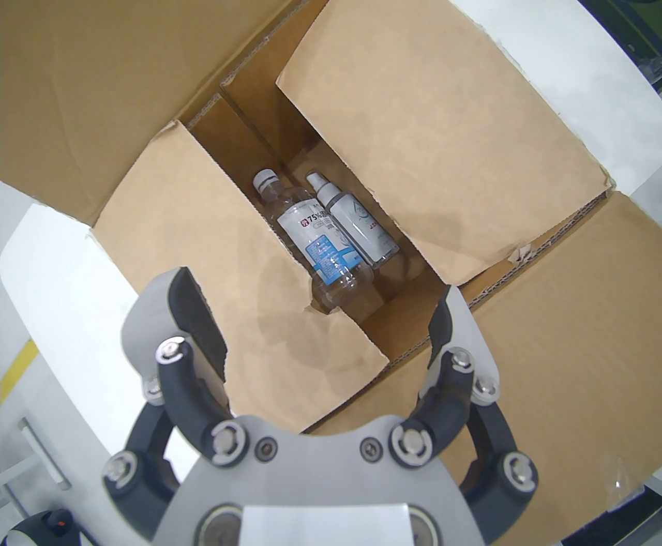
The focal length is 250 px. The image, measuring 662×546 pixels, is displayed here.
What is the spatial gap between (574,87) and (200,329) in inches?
18.52

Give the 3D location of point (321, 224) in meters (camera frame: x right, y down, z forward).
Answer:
(0.000, -0.056, 0.271)

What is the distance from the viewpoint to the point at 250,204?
166 millimetres

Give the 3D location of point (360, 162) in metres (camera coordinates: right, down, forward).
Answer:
(0.030, -0.089, 0.194)

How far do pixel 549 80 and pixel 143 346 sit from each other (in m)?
0.47

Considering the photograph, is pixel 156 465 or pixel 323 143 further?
pixel 323 143

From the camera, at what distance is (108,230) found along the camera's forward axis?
0.19m

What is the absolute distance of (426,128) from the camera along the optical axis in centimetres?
17.1

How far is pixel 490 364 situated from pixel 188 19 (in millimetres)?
235

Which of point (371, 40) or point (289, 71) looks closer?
point (371, 40)

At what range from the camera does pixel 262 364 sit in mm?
176

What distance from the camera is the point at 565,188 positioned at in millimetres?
150

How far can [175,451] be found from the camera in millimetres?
345

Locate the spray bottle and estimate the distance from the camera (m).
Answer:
(359,227), 0.280 m

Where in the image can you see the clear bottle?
[321,249]

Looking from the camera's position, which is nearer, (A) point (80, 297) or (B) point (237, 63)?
(B) point (237, 63)

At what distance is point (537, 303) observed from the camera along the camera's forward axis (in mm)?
138

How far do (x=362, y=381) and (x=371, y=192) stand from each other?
0.14m

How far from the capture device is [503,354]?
13.9cm
